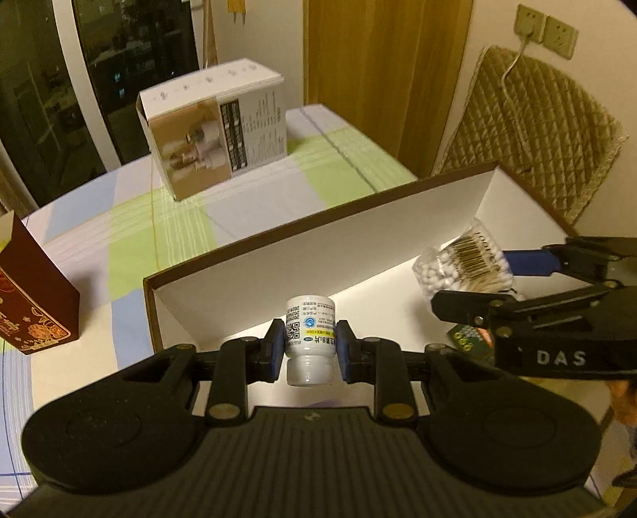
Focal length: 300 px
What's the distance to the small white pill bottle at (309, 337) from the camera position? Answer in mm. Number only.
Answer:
139
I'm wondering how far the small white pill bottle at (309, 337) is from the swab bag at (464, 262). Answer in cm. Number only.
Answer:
10.7
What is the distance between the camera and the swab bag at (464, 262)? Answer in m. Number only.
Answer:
0.169
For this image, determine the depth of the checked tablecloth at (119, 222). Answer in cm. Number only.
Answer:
35.8
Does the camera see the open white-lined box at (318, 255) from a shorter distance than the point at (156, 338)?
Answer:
Nope
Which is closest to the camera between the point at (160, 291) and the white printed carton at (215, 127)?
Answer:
point at (160, 291)
